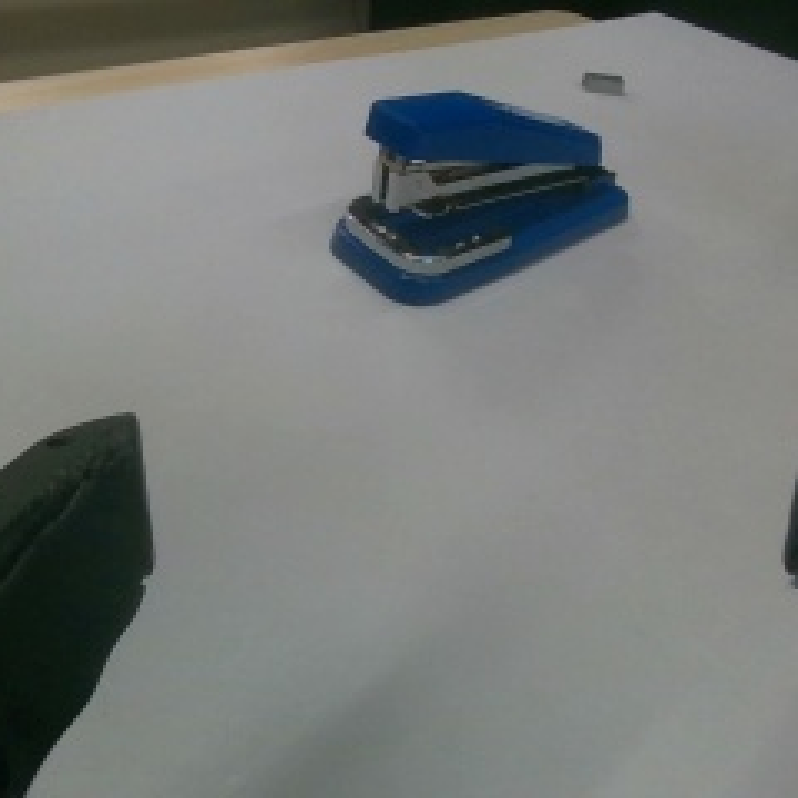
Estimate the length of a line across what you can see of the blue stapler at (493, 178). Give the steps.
Real size ≈ 6.8 cm
Opposite edges: (461, 291), (513, 109)
Size in the image = sqrt((513 - 461)^2 + (291 - 109)^2) = 189 px
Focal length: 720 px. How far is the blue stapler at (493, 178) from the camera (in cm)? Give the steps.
Distance from the camera = focal length * real size / size in the image = 720 * 6.8 / 189 = 25.9 cm
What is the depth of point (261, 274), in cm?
26.6
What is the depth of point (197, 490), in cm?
18.9
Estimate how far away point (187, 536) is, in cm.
17.8
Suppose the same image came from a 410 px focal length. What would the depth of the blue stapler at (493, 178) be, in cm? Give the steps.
Distance from the camera = focal length * real size / size in the image = 410 * 6.8 / 189 = 14.8 cm
